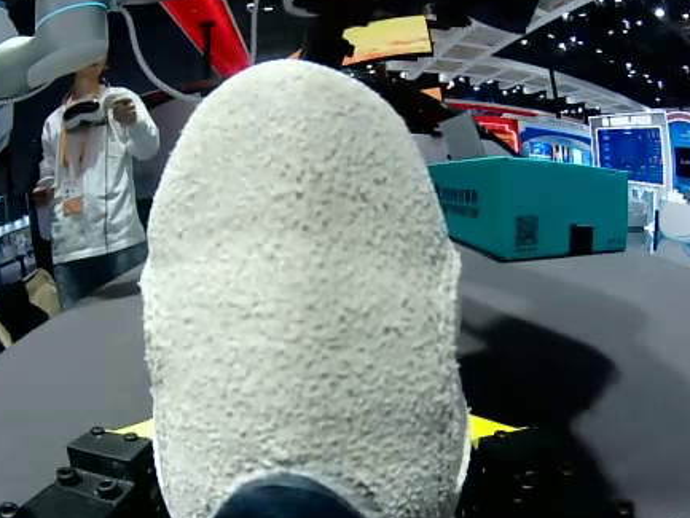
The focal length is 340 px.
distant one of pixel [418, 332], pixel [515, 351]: pixel [515, 351]
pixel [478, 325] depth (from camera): 24.9cm
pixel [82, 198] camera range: 91.6cm
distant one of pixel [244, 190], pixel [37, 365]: pixel [37, 365]
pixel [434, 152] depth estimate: 263.4cm
